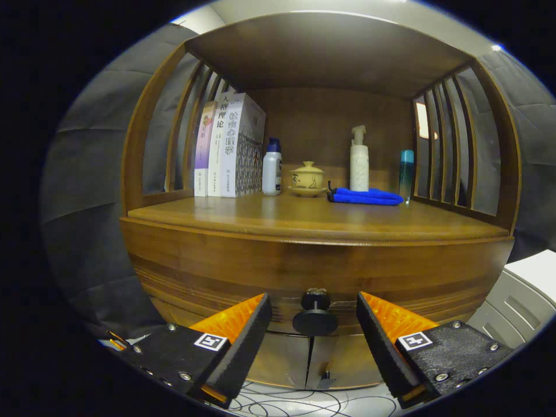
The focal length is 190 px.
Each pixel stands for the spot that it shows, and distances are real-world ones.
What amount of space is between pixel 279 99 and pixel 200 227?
0.494 metres

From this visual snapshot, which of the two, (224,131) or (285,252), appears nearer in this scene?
(285,252)

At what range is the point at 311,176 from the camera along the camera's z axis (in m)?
0.381

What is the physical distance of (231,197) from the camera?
14.51 inches

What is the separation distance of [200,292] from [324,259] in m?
0.151

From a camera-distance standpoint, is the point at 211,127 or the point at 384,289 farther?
the point at 211,127

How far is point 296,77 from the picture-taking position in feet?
1.301

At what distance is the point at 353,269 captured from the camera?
0.498 feet

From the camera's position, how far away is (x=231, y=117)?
1.108ft

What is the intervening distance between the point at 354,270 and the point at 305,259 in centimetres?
4.6

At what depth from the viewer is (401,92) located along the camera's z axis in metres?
0.359

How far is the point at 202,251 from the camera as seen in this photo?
0.182 metres

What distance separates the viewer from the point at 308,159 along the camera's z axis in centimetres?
49.5

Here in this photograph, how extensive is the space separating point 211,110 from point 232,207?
0.264m

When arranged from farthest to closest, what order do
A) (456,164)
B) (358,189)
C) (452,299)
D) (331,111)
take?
(331,111), (358,189), (456,164), (452,299)

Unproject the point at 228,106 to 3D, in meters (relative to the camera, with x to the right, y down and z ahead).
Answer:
(-0.115, -0.243, 0.336)

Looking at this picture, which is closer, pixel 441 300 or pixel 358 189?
pixel 441 300

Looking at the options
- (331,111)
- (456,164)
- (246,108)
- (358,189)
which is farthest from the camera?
(331,111)

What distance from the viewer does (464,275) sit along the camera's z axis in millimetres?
126

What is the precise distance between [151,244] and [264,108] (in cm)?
49.7

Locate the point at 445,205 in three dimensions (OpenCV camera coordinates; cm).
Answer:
(33.6, -1.2, 27.4)

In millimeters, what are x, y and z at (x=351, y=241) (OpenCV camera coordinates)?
(63, 33, 153)

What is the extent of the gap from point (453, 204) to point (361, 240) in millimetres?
284
